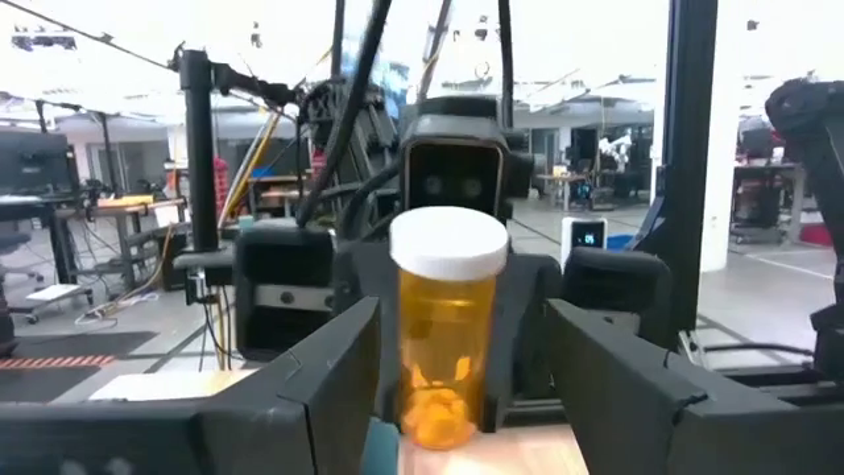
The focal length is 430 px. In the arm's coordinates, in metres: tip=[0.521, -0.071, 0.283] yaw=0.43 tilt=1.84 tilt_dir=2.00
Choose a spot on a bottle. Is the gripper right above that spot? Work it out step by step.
Bottle: pixel (446, 330)
Where the gripper would land: (465, 316)
Offset right in the picture ~ -0.005 m
Offset up in the picture ~ -0.002 m
Picture right, in the arm's axes = (cos(yaw), sin(yaw)) = (cos(0.43), sin(0.43)) = (0.909, 0.417)
Picture up, in the arm's axes = (-sin(yaw), cos(yaw)) = (-0.417, 0.909)
Move = offset right * picture right + offset up * picture up = -0.005 * (0.909, 0.417) + (-0.002) * (-0.417, 0.909) = (-0.004, -0.004) m
Goal = tip + move = (0.521, -0.071) + (-0.004, -0.004) = (0.517, -0.075) m
Length of the move = sqrt((-0.004)**2 + (-0.004)**2) = 0.006 m
Lined up (within 0.02 m)? 0.006 < 0.02, so yes
